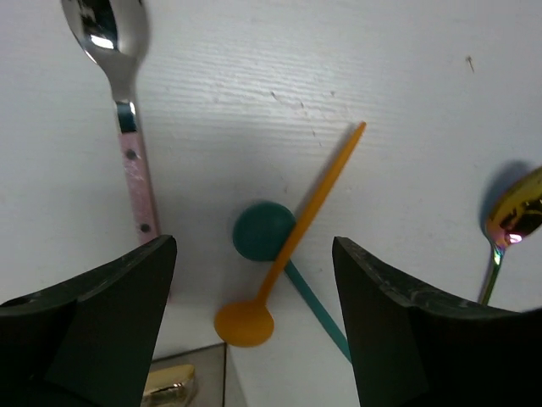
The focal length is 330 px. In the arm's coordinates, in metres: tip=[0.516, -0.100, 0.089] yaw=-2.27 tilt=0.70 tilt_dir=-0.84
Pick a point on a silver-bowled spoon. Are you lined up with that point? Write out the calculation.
Silver-bowled spoon: at (110, 29)
Going straight down, the gripper lands at: (245, 213)
Offset right in the image ≈ -0.074 m
Offset up in the image ≈ 0.108 m
Image right, in the arm's axes = (cos(yaw), sin(yaw)) = (cos(-2.27), sin(-2.27)) = (-0.644, -0.765)
Image up, in the arm's axes = (-sin(yaw), cos(yaw)) = (0.765, -0.644)
Move = offset right * image right + offset up * image up = -0.074 * (-0.644, -0.765) + 0.108 * (0.765, -0.644) = (0.130, -0.013) m
Goal = tip + move = (0.516, -0.100) + (0.130, -0.013) = (0.646, -0.113) m
Length of the move = sqrt(0.130^2 + (-0.013)^2) = 0.131 m
Lined up (within 0.02 m)? 0.131 >= 0.02, so no
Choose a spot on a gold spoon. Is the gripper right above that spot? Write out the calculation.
Gold spoon: at (514, 218)
Going straight down, the gripper lands at: (245, 213)
Offset right in the image ≈ 0.171 m
Offset up in the image ≈ -0.003 m
Image right, in the arm's axes = (cos(yaw), sin(yaw)) = (cos(-2.27), sin(-2.27)) = (-0.644, -0.765)
Image up, in the arm's axes = (-sin(yaw), cos(yaw)) = (0.765, -0.644)
Move = offset right * image right + offset up * image up = 0.171 * (-0.644, -0.765) + (-0.003) * (0.765, -0.644) = (-0.112, -0.129) m
Goal = tip + move = (0.516, -0.100) + (-0.112, -0.129) = (0.404, -0.229) m
Length of the move = sqrt((-0.112)^2 + (-0.129)^2) = 0.171 m
Lined up (within 0.02 m)? 0.171 >= 0.02, so no
